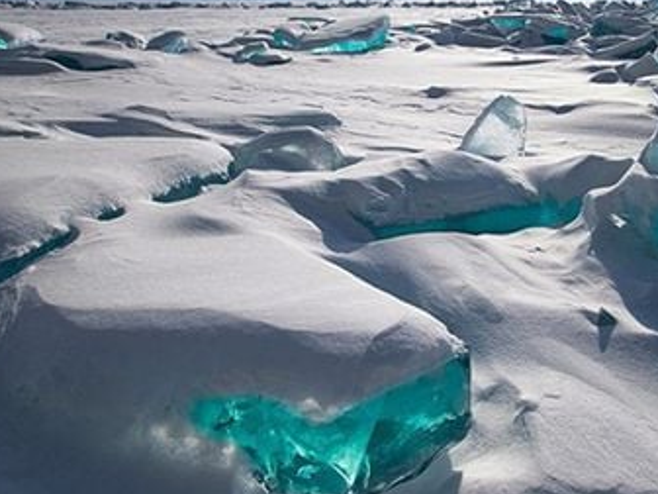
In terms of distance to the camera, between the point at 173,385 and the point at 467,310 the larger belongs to the point at 467,310.
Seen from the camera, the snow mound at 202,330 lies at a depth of 5.5 ft.
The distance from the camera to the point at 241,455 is 5.4 ft.
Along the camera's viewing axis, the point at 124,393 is 5.4 ft out.
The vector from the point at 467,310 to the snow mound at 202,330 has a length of 2.6 ft.
